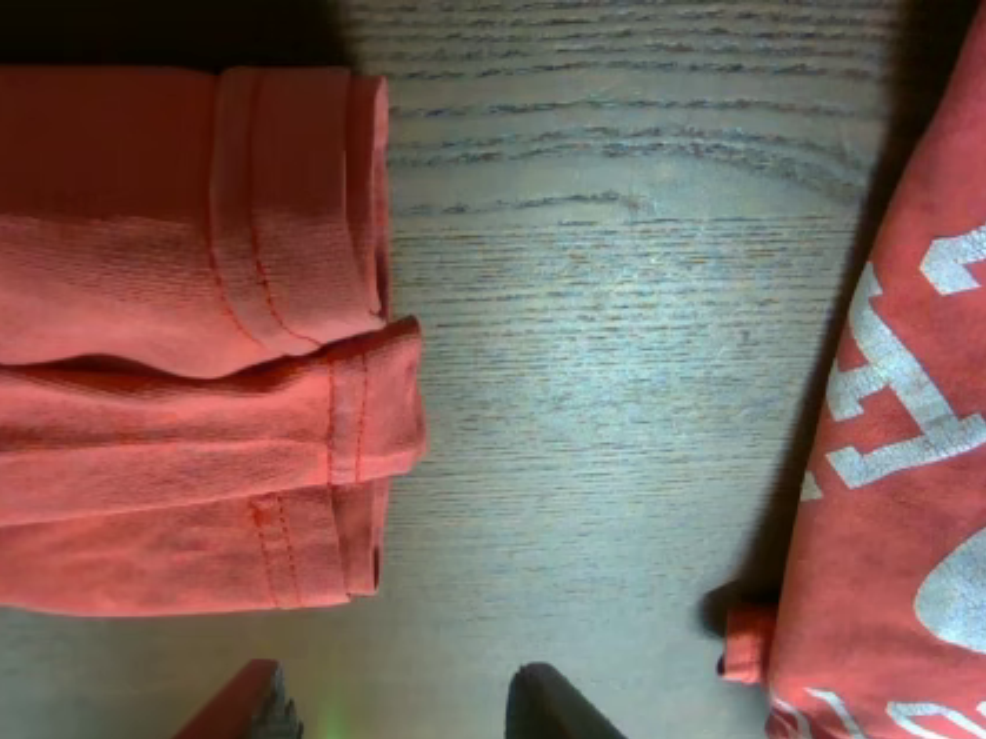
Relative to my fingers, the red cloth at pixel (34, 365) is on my left.
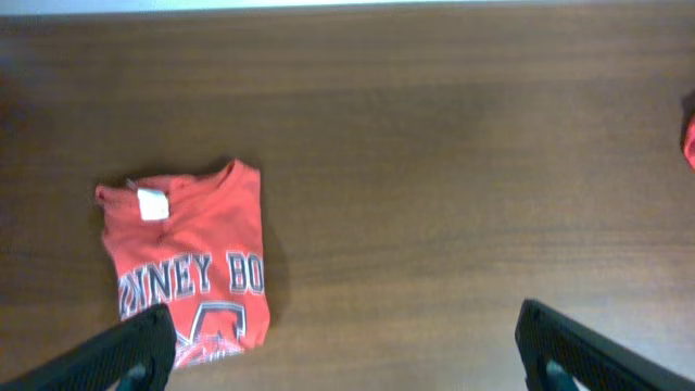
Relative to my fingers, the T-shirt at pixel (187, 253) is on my left.
